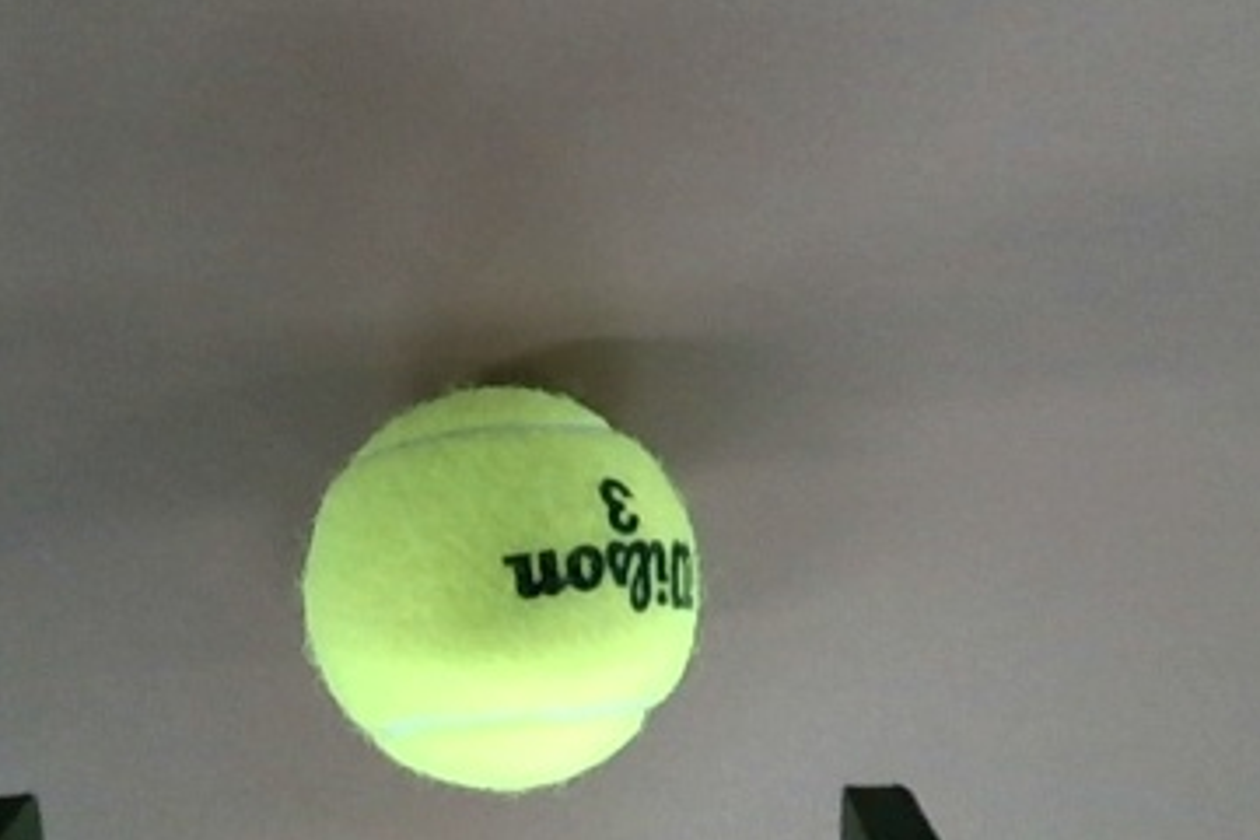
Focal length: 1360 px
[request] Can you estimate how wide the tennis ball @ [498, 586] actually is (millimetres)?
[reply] 63 mm
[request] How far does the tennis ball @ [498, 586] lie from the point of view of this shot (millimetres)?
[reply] 197 mm
